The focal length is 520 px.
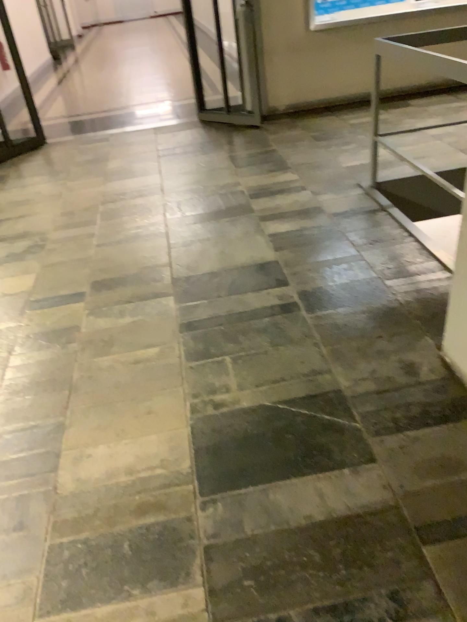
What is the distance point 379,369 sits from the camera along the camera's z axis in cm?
199

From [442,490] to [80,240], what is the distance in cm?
259

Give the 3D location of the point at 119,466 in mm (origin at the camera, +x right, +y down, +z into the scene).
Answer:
(-382, 548, 1743)

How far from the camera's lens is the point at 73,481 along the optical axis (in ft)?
5.61

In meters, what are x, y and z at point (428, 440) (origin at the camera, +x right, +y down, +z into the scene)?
(0.64, 0.44, 1.68)

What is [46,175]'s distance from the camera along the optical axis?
4586 millimetres

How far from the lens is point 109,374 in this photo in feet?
7.07

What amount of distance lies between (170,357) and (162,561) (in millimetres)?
911

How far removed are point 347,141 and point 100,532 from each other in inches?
152

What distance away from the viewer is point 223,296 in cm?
256

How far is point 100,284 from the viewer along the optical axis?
2.81 m

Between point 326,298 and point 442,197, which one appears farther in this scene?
point 442,197

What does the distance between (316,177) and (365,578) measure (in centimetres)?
299

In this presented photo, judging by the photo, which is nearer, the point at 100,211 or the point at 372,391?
the point at 372,391

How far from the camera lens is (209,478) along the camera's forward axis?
1.66 metres

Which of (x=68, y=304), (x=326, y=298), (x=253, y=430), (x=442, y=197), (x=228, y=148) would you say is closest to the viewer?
(x=253, y=430)

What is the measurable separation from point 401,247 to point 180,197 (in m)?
1.69

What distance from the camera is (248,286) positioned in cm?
261

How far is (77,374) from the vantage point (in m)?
2.18

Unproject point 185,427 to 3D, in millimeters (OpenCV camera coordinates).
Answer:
(-171, 444, 1856)

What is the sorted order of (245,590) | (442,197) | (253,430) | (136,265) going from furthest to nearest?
1. (442,197)
2. (136,265)
3. (253,430)
4. (245,590)

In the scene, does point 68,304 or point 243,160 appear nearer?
point 68,304

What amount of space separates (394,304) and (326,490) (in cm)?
106
